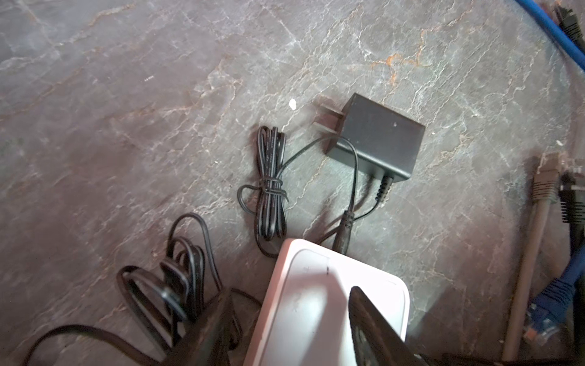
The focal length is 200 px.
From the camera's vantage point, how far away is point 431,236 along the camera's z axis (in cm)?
14.1

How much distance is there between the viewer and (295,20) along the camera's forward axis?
16.7 cm

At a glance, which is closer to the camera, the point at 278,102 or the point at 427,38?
the point at 278,102

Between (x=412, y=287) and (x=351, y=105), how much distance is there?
0.114m

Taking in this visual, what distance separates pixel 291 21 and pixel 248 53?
47 millimetres

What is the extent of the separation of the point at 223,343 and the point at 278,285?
0.097 feet

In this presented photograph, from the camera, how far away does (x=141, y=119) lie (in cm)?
13.1

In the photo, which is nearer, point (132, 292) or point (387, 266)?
point (132, 292)

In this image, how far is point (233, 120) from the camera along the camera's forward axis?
0.140 metres

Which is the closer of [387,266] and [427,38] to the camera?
[387,266]

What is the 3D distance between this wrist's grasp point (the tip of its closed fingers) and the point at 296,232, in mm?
41

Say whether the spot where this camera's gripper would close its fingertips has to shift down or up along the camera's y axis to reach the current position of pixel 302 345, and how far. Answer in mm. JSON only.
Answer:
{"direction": "down", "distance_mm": 17}

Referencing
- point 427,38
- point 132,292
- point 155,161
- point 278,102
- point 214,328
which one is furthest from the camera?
point 427,38

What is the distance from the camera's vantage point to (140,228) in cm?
11.7

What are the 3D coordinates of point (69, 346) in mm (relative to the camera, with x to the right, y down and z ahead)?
(-109, 76, 101)

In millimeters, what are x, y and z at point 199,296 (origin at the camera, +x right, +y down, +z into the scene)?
(-47, 55, 106)

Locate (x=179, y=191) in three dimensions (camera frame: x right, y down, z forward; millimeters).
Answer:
(-67, 6, 125)

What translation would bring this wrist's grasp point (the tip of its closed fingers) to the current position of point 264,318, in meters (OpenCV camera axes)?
(-0.011, 0.008, 0.000)

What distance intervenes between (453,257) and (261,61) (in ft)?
0.614

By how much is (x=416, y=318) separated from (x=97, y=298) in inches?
7.10

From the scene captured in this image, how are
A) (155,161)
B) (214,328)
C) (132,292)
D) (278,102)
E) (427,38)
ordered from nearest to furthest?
(214,328) → (132,292) → (155,161) → (278,102) → (427,38)

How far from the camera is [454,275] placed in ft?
0.449

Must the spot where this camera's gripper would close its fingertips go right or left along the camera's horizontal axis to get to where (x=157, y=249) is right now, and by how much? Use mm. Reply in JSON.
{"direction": "left", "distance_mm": 74}

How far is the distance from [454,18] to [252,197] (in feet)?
0.805

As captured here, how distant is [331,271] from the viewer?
3.95 inches

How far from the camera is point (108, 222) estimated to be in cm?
11.6

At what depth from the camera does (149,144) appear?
12.9 centimetres
